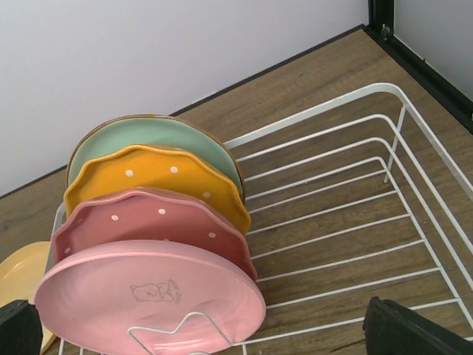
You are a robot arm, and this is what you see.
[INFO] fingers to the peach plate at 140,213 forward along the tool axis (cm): 20.0
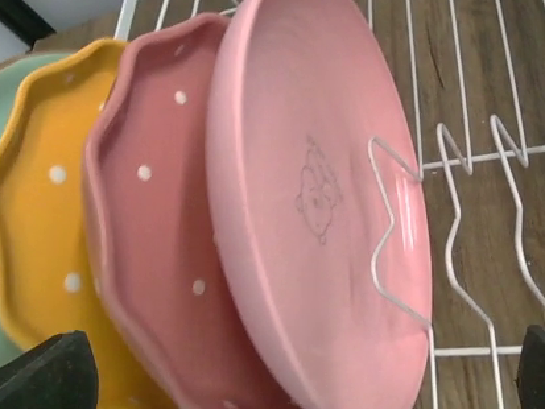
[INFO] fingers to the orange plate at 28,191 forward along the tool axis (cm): 11.9
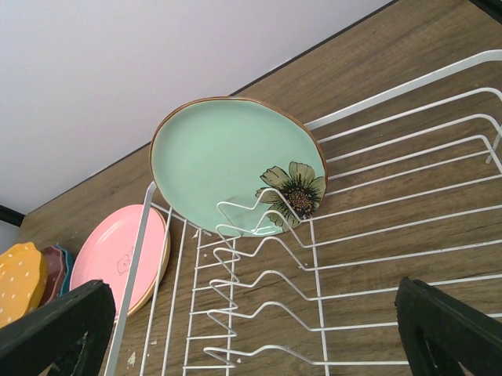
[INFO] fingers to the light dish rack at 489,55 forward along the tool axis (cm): 21.7
